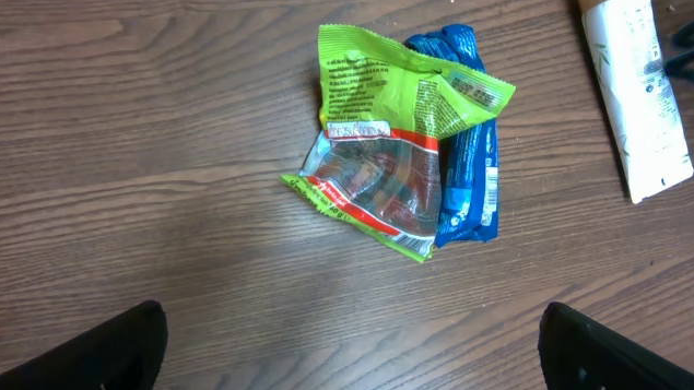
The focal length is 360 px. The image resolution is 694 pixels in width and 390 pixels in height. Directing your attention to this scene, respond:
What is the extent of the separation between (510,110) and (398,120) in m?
0.139

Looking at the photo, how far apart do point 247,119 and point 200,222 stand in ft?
0.292

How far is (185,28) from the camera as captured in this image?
0.917ft

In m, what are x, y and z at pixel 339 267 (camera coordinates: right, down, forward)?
(-0.006, 0.060, 0.293)

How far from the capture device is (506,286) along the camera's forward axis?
319 mm

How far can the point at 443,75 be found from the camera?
24.4 centimetres

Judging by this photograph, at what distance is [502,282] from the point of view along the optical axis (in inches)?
12.55

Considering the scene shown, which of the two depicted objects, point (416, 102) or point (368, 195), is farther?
point (368, 195)

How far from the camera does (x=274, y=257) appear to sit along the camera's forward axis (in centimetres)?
28.5

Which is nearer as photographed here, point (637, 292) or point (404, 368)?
point (404, 368)

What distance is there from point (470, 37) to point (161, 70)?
252mm

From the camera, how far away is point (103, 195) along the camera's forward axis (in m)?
0.264

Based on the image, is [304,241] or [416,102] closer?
[416,102]

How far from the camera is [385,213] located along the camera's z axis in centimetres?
26.5

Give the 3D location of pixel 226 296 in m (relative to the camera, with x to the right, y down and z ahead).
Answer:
(-0.094, 0.080, 0.277)

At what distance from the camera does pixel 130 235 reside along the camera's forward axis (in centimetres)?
26.7

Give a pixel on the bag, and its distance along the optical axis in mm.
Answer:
(390, 163), 273 mm
